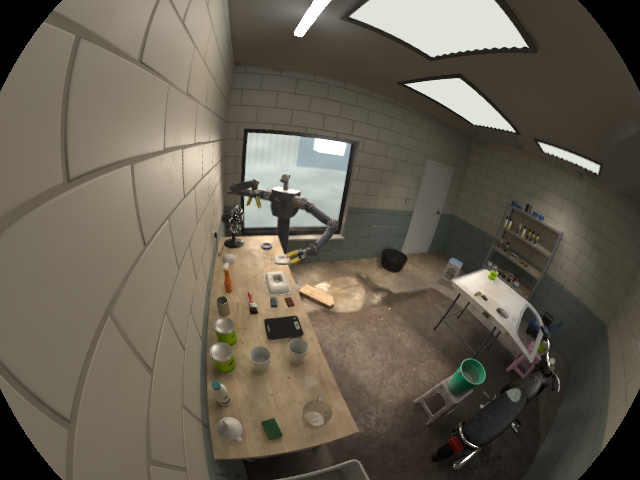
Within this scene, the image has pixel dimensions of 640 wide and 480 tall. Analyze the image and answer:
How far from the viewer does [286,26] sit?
1014 millimetres

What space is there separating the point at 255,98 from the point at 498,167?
4545 millimetres

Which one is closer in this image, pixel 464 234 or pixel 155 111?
pixel 155 111

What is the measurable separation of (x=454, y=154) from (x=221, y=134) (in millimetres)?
4242

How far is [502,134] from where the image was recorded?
2272 millimetres

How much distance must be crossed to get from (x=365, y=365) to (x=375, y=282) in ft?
5.200

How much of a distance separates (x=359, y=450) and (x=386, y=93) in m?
4.183

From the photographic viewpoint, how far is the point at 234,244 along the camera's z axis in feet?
6.447

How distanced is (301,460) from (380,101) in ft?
13.952

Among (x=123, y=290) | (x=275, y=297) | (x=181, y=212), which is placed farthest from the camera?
(x=275, y=297)

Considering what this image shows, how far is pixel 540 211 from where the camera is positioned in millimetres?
2309

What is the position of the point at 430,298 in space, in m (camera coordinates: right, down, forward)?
(1.800, 0.953, 3.054)

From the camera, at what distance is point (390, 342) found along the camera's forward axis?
7.295 ft

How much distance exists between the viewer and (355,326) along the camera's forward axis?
2422 millimetres

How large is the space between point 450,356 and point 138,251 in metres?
2.973

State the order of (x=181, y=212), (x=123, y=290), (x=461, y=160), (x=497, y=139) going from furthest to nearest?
(x=461, y=160), (x=497, y=139), (x=181, y=212), (x=123, y=290)

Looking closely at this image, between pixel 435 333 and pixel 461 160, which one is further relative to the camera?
pixel 461 160

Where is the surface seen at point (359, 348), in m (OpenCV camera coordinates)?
(0.438, 1.204, 2.122)

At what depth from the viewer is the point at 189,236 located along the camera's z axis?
2.920 feet

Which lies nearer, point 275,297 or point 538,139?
point 275,297

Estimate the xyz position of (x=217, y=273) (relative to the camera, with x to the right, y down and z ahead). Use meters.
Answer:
(-0.828, 0.271, 1.567)

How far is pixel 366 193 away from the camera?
3327mm

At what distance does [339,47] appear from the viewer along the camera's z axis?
52.66 inches
